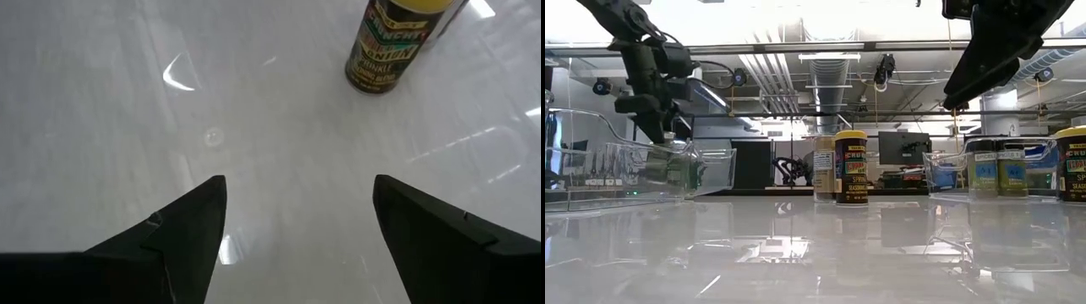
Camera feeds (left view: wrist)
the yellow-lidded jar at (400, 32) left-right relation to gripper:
Right
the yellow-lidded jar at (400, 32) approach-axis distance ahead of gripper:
0.110 m
